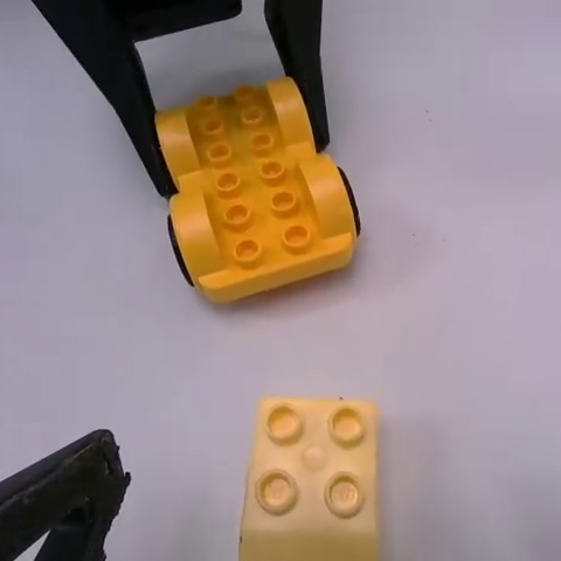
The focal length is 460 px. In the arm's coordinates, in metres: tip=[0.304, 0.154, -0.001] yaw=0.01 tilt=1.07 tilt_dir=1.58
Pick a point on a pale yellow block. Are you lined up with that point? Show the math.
Pale yellow block: at (312, 490)
Where the gripper would land if lowered vertically: (344, 473)
Error right in the image ≈ -0.007 m
Error up in the image ≈ -0.003 m
Image right, in the arm's axes = (cos(yaw), sin(yaw)) = (cos(0.01), sin(0.01)) = (1.000, 0.010)
Image up, in the arm's axes = (-sin(yaw), cos(yaw)) = (-0.010, 1.000)
Move = error right · image right + error up · image up = -0.007 · (1.000, 0.010) + (-0.003) · (-0.010, 1.000) = (-0.007, -0.003) m
New position = tip + move = (0.304, 0.154) + (-0.007, -0.003) = (0.297, 0.151) m
Length of the move = √((-0.007)² + (-0.003)²) = 0.008 m
Lined up (within 0.02 m)? 0.008 < 0.02, so yes
